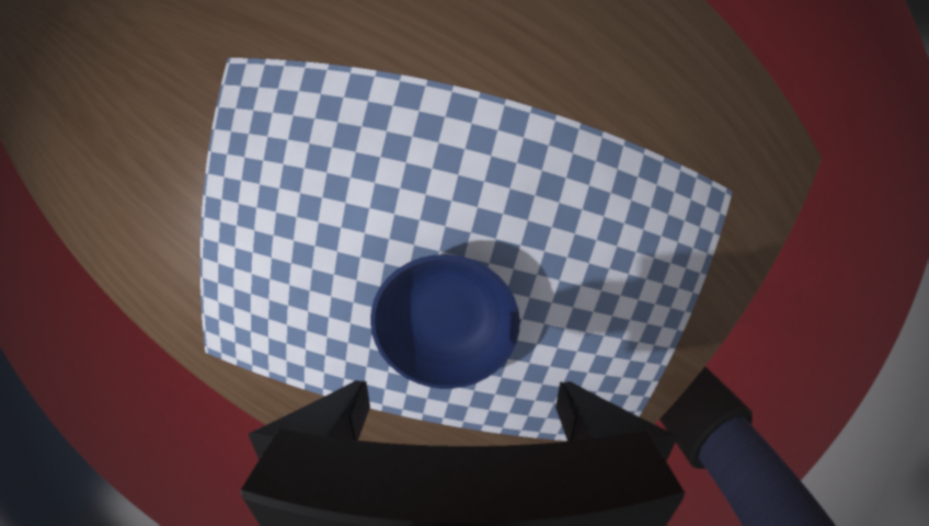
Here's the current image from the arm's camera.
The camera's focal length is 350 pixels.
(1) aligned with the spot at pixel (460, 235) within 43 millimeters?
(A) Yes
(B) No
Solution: B
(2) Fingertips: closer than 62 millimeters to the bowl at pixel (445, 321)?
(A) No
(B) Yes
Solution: A
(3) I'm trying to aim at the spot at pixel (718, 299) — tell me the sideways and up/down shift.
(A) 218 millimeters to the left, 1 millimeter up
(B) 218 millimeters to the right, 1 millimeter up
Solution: B
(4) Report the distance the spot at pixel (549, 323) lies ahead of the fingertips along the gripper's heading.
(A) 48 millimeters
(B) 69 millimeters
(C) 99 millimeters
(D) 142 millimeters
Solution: C
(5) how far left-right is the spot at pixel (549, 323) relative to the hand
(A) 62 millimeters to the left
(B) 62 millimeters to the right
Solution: B
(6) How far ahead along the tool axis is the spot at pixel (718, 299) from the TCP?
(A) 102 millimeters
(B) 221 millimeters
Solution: A
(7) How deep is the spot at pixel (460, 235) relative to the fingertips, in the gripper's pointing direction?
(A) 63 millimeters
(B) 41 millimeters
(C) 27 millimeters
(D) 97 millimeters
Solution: D
